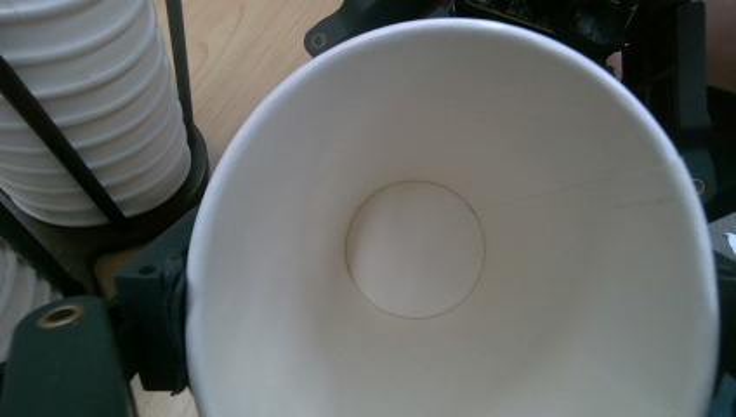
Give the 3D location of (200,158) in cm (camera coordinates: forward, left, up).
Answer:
(22.4, 10.0, 3.0)

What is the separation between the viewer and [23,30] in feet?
0.356

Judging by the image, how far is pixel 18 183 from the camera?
0.158 meters

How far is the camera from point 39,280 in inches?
5.77

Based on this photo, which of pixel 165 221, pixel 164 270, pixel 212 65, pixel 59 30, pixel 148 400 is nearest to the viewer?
pixel 164 270

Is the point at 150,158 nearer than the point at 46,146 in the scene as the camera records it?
No

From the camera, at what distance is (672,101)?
4.07 inches

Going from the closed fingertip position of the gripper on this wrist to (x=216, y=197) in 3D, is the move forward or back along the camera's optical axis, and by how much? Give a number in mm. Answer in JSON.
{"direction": "back", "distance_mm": 47}

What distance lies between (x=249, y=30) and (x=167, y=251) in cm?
29.8

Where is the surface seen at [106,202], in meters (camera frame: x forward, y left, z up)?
(0.171, 0.120, 0.003)

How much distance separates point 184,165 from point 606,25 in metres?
0.199

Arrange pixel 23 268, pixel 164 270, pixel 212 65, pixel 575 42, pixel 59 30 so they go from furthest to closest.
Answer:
pixel 212 65
pixel 23 268
pixel 59 30
pixel 575 42
pixel 164 270

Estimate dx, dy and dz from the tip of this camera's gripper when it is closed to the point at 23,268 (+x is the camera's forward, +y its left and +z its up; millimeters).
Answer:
(23, 136, -14)

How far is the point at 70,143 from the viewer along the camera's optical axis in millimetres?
140

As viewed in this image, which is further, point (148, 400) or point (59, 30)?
point (148, 400)

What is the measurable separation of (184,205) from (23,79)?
3.92 inches

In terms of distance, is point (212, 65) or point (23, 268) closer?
point (23, 268)

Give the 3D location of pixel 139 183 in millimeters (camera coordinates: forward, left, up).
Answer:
(181, 110, 12)

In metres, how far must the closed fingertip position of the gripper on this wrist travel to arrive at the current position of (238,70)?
0.233

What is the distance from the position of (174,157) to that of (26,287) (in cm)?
8.3

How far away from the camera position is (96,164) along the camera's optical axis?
0.512ft

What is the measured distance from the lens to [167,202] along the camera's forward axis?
0.204m

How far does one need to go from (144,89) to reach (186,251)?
0.118 m

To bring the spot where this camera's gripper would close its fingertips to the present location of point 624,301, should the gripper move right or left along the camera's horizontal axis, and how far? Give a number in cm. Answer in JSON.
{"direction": "right", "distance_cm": 3.9}

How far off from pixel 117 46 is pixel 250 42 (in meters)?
0.190

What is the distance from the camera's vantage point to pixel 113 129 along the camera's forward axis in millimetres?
151

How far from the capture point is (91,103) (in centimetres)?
13.7
